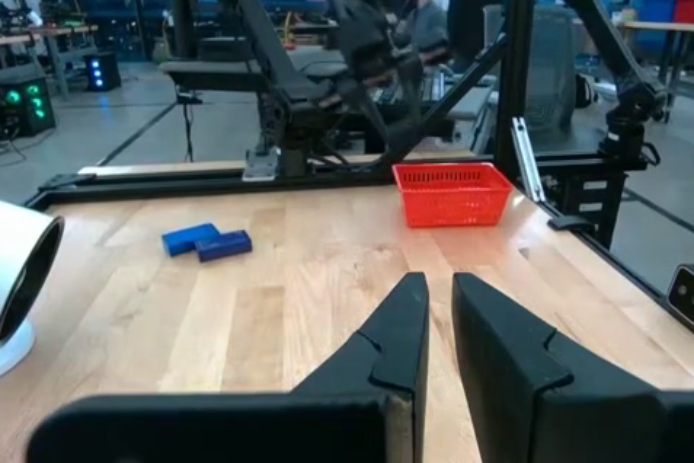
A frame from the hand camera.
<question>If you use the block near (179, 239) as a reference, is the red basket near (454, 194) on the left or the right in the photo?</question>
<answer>right</answer>
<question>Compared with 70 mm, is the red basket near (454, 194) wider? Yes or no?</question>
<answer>Yes.</answer>
